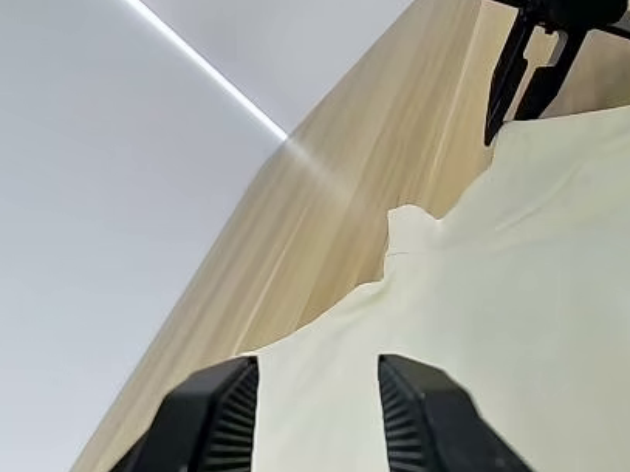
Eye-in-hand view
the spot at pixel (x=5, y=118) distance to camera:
730 mm
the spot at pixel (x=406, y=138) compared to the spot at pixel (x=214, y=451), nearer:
the spot at pixel (x=214, y=451)
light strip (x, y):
(x=158, y=23)
